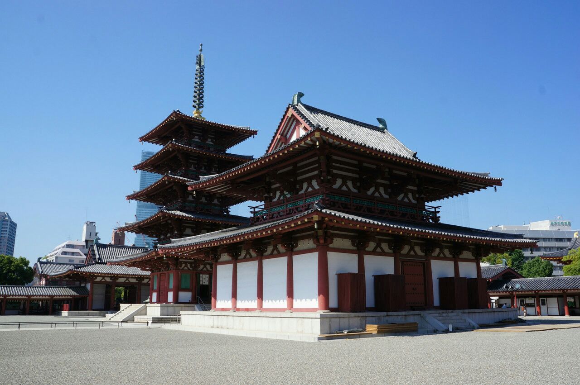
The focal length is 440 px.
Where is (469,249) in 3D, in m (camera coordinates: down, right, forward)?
(3.63, 11.39, 28.20)

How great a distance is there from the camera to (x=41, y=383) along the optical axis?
32.0 ft

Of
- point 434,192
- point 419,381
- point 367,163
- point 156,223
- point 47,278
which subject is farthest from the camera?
point 47,278

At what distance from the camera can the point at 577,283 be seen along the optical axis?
42.5 m

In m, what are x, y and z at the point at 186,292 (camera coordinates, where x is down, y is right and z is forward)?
(8.82, -9.11, 38.88)

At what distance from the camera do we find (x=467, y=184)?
28.4m

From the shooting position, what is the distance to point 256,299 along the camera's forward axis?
25438 millimetres

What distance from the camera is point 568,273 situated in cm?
5469

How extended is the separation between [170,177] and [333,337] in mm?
27831

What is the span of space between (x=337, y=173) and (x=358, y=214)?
2.73 meters

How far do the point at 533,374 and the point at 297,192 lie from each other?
16.5 metres

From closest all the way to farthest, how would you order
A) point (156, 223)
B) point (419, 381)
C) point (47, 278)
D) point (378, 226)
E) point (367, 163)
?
point (419, 381) < point (378, 226) < point (367, 163) < point (156, 223) < point (47, 278)

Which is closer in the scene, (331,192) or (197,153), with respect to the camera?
(331,192)

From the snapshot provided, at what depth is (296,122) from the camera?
27.8 meters

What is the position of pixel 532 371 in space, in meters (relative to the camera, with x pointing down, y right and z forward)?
(4.29, 5.79, 10.61)

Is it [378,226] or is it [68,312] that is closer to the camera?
[378,226]

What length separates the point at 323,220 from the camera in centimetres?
1920

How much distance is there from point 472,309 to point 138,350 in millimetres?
18637

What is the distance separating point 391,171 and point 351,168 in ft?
8.70

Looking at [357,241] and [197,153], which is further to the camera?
[197,153]

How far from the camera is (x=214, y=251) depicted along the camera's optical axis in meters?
28.8

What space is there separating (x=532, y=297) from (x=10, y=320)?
51.8 meters

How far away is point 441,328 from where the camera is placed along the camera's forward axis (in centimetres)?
2211
